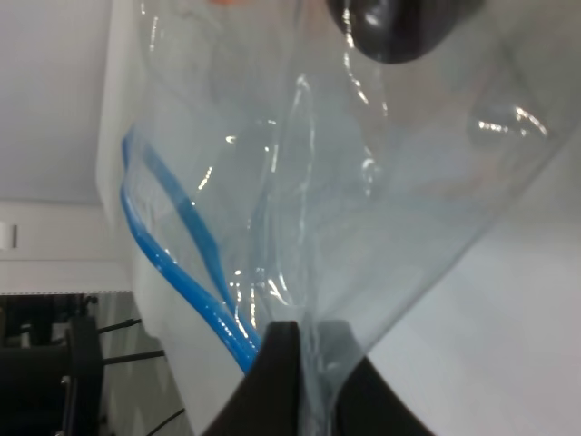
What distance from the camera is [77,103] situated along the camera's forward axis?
34.99 inches

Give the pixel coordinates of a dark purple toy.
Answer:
[399, 22]

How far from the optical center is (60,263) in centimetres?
156.9

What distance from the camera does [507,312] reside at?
164 millimetres

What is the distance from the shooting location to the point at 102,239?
1.576 m

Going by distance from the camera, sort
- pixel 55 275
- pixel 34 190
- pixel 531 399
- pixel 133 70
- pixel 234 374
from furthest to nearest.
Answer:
pixel 55 275
pixel 34 190
pixel 133 70
pixel 234 374
pixel 531 399

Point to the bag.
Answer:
(363,182)

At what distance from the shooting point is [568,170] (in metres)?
0.148

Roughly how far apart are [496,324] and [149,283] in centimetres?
43.7

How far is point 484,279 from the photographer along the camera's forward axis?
172 mm

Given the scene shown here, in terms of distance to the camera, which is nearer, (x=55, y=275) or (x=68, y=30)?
(x=68, y=30)

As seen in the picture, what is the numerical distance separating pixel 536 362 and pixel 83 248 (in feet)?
5.125

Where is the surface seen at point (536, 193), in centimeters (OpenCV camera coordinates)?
(7.1, -0.8, 15.7)

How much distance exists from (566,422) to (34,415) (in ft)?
1.900

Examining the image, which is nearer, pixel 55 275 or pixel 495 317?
pixel 495 317

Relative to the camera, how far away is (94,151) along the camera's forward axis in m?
0.938

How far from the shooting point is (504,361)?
164 millimetres

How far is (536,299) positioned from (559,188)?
0.031 m

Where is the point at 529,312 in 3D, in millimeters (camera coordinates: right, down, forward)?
(68, 26, 157)
